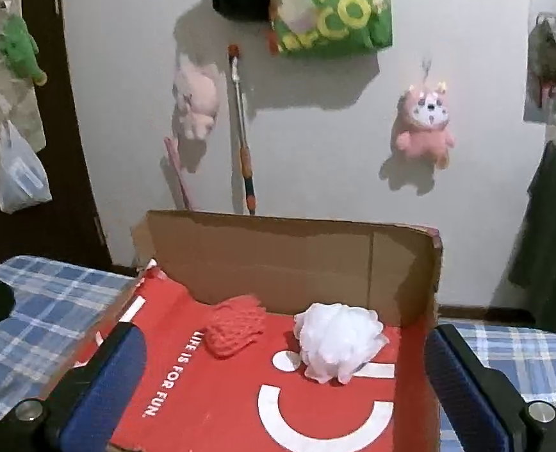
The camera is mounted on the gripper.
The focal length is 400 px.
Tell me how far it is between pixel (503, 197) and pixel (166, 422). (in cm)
Close to 124.8 cm.
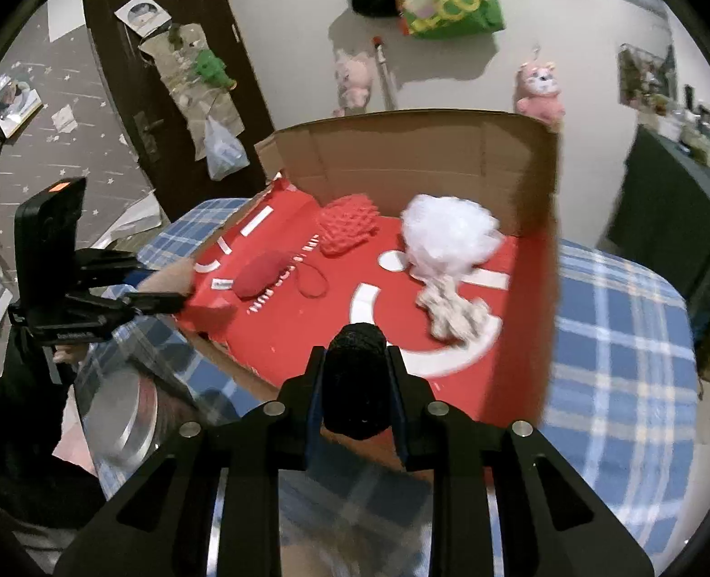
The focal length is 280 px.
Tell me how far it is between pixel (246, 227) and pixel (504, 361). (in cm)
Close to 33.9 cm.
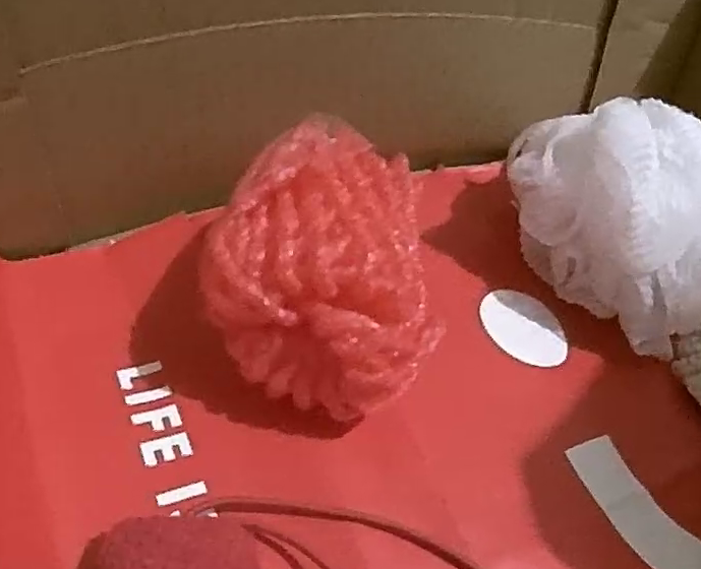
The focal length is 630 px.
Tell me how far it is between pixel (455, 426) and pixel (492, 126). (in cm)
Close to 13.1 cm.
